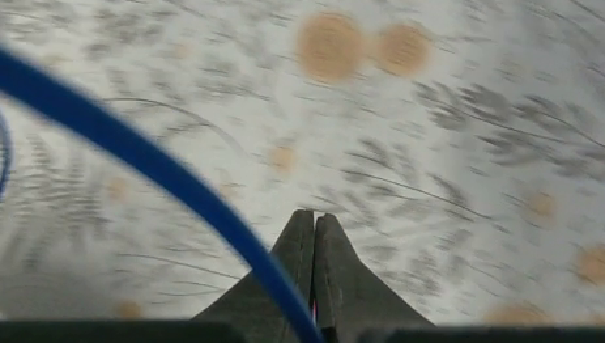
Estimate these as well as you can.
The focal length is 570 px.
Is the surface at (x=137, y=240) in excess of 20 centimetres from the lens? yes
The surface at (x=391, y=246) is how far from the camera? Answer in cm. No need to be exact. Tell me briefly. Estimated at 30 centimetres.
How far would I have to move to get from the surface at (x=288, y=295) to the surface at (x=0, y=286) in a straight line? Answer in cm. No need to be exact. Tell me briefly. Looks like 38 centimetres.
